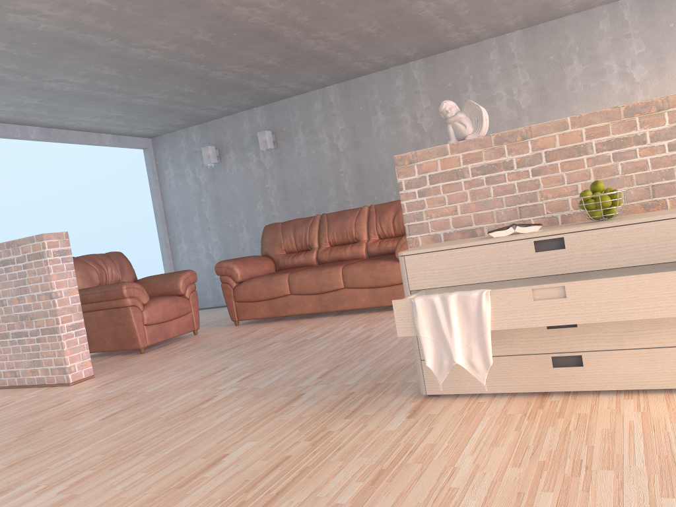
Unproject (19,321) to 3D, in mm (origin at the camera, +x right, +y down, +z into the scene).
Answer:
(-2271, 483, 4175)

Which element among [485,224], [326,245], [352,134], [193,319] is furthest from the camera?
[352,134]

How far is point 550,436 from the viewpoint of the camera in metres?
1.82

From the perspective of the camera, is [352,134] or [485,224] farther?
[352,134]

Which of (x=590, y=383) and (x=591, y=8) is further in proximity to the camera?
(x=591, y=8)

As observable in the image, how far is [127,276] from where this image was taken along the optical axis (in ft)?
18.7

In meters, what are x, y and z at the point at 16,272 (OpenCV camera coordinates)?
(-2.27, 0.13, 4.14)

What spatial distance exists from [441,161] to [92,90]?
4.19m

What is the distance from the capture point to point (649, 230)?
198cm

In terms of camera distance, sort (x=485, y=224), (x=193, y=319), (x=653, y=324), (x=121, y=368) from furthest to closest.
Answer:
(x=193, y=319) > (x=121, y=368) > (x=485, y=224) > (x=653, y=324)

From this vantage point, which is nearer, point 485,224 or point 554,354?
point 554,354

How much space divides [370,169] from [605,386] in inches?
195

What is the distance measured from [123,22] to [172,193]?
13.4 feet

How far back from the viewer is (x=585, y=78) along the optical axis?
573cm

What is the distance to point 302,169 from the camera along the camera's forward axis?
7199mm

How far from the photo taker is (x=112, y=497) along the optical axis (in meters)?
1.91

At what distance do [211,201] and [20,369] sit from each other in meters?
3.98

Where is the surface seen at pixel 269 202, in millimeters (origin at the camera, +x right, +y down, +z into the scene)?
(-869, -643, 7449)

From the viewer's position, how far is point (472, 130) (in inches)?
107

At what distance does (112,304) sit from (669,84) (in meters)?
5.37

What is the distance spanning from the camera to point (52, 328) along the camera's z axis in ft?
13.2

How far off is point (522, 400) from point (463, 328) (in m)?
0.39

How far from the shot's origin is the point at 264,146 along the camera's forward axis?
719 cm
